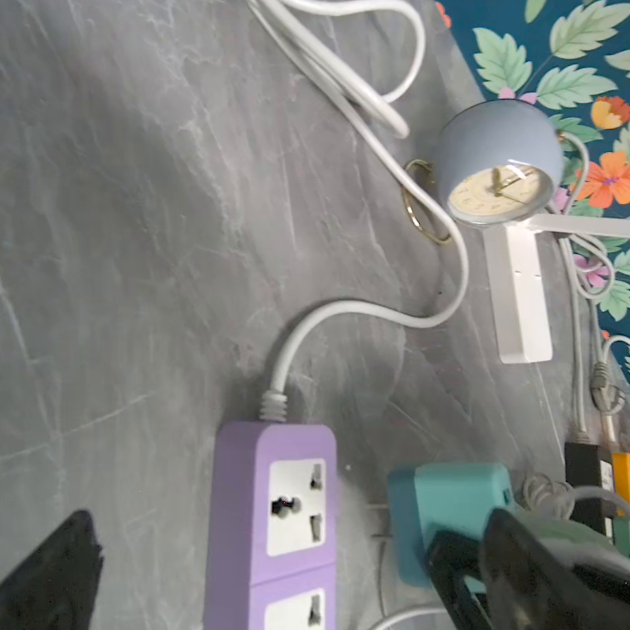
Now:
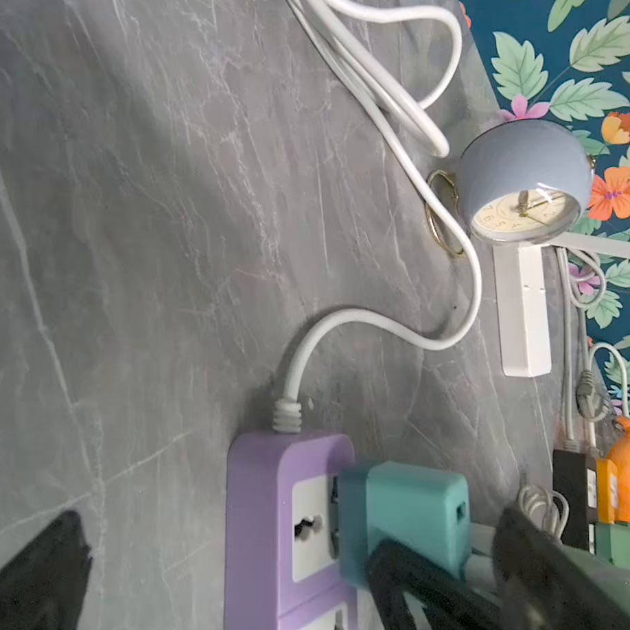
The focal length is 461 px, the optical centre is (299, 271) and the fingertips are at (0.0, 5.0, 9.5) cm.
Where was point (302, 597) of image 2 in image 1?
[278, 572]
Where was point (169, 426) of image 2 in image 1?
[129, 387]
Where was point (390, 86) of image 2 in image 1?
[346, 75]
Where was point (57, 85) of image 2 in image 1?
[16, 78]
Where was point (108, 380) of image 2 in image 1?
[67, 341]
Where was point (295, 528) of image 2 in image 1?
[272, 505]
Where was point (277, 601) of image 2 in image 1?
[251, 571]
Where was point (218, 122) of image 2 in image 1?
[176, 112]
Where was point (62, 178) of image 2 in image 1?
[21, 159]
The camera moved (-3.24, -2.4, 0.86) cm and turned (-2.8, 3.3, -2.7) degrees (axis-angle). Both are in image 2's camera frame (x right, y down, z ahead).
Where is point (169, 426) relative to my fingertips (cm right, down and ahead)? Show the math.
Match in image 1: (129, 387)
Lens distortion: small
With the camera's turn undone = (129, 387) rotated by (2.8, -3.3, 2.7) degrees = (95, 357)
Shift in x = 95 - 169 = -74 px
Pixels from centre = 95 - 299 = -204 px
Depth = (focal length * move right - pixels from centre * move ahead) / shift = (461 * (-3.24) - (-204) * 0.86) / (-74) = (-1493.64 - (-175.44)) / (-74) = -1318.2 / (-74) = 17.8 cm
Right of the camera: about -5.0 cm
Down from the camera: about 5.6 cm
Offset = (right, down, depth) - fingertips = (-5.0, 5.6, 17.8) - (0.0, 5.0, 9.5) = (-5.0, 0.6, 8.3) cm
Would the fingertips close on that exact spot? no
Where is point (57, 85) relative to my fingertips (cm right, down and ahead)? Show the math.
Match in image 1: (16, 78)
Lens distortion: small
With the camera's turn undone = (16, 78) rotated by (2.8, -3.3, 2.7) degrees = (-18, 28)
Shift in x = -18 - 57 = -75 px
Pixels from centre = -18 - 299 = -317 px
Depth = (focal length * move right - pixels from centre * move ahead) / shift = (461 * (-3.24) - (-317) * 0.86) / (-75) = (-1493.64 - (-272.62)) / (-75) = -1221.02 / (-75) = 16.3 cm
Right of the camera: about -8.6 cm
Down from the camera: about -6.2 cm
Offset = (right, down, depth) - fingertips = (-8.6, -6.2, 16.3) - (0.0, 5.0, 9.5) = (-8.6, -11.2, 6.8) cm
Would the fingertips close on that exact spot? no
